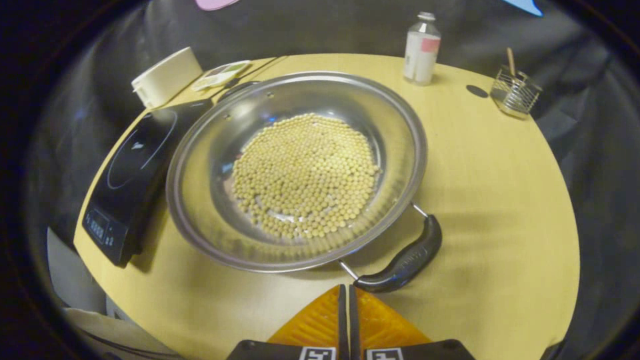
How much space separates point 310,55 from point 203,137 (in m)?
0.46

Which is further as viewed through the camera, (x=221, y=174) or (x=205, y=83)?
(x=205, y=83)

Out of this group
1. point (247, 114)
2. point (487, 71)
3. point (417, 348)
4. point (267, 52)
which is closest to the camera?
point (417, 348)

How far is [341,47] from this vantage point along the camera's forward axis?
48.9cm

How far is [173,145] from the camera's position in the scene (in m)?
0.27

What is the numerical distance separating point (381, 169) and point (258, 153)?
0.16 metres

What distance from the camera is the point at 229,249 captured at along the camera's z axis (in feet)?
0.56

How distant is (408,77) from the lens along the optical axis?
366 millimetres

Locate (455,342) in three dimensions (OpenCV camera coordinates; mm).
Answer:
(52, 73, 48)

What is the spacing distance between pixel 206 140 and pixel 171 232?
5.91 inches

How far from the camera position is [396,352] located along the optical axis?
5.2 centimetres

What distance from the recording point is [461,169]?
240 mm

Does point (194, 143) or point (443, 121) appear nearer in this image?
point (194, 143)

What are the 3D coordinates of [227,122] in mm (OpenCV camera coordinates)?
(-132, -94, 274)

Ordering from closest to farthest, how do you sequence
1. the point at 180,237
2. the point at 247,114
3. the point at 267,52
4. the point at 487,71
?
1. the point at 180,237
2. the point at 247,114
3. the point at 487,71
4. the point at 267,52

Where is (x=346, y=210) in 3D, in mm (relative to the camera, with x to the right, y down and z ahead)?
(27, 35, 216)

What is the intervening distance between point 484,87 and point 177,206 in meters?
0.65

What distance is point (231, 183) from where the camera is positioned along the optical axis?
25.5 centimetres

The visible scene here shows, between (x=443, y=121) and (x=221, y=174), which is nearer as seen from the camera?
(x=221, y=174)

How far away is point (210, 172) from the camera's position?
0.25m

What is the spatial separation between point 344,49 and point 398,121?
43.8cm

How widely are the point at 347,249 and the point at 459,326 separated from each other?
6.20 inches

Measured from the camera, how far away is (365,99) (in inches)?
10.06
